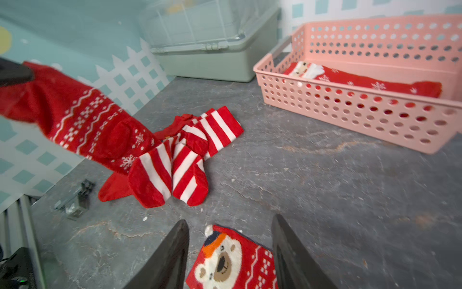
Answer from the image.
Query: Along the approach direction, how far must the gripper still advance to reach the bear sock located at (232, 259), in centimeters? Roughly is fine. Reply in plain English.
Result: Along the gripper's pointing direction, the bear sock located at (232, 259) lies ahead of the fingertips by 5 centimeters.
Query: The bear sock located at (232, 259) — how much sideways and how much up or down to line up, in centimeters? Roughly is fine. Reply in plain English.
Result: Pointing the fingers straight at the bear sock located at (232, 259) calls for a shift of 1 centimeter to the right and 12 centimeters down.
